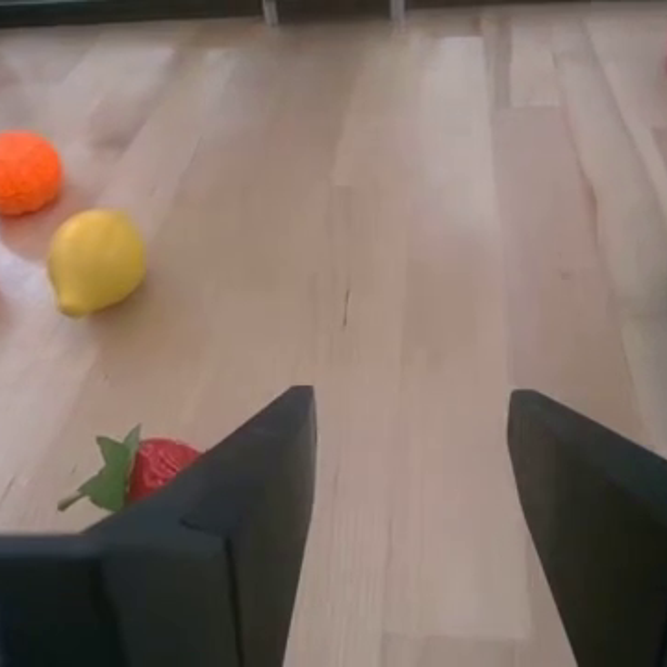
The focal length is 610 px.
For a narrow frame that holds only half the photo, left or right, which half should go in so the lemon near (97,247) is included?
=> left
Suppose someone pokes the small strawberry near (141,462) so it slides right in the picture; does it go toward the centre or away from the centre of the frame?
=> toward the centre
